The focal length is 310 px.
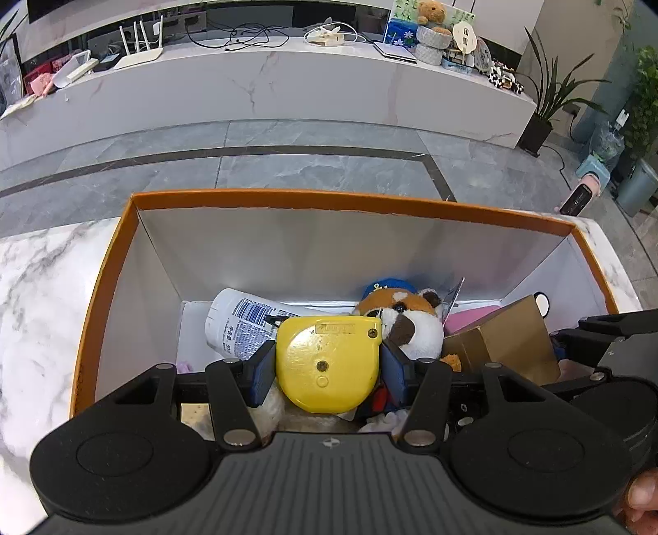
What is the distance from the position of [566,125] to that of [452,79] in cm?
120.6

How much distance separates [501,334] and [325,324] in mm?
93

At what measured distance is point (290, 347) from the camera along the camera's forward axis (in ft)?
0.45

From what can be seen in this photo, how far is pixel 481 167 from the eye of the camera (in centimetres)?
113.7

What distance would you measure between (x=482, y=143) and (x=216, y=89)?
3.993ft

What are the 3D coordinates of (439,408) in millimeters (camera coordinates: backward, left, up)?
(-72, -28, -35)

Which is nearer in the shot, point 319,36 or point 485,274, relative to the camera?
point 485,274

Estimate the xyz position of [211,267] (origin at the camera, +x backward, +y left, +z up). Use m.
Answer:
(-0.183, 0.075, 0.005)

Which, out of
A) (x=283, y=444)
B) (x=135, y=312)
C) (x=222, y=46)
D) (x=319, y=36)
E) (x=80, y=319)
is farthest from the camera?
(x=319, y=36)

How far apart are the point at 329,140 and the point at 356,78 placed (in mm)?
275

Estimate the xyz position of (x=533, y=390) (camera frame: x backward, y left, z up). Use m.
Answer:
(-0.071, -0.059, -0.034)

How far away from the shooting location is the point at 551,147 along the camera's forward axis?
1.50m

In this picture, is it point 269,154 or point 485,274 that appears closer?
point 485,274

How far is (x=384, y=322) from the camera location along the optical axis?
0.17 metres

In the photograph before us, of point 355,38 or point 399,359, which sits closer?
point 399,359

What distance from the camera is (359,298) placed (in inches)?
9.15

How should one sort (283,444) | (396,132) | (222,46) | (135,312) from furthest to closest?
1. (396,132)
2. (222,46)
3. (135,312)
4. (283,444)

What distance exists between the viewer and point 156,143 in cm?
95.8

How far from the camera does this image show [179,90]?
0.90 metres

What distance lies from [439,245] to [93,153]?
1.35 metres

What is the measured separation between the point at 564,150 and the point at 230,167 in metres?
2.14

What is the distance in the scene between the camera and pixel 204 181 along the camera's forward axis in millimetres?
868

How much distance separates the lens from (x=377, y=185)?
0.95m
